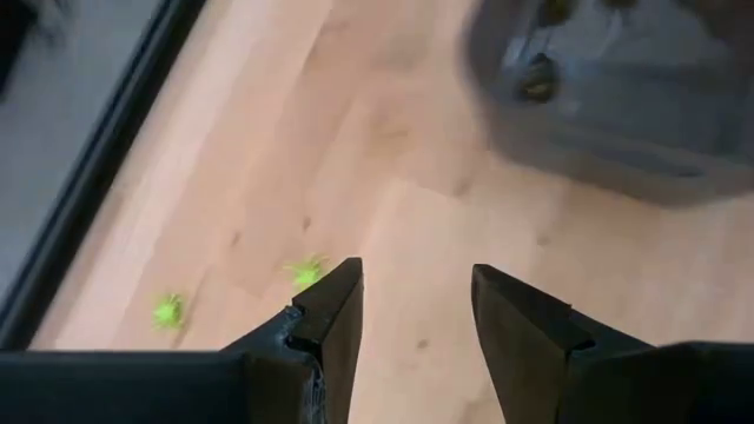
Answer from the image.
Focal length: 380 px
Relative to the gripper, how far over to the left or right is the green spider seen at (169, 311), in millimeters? 153 to the left
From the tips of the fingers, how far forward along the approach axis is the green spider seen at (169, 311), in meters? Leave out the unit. 0.122
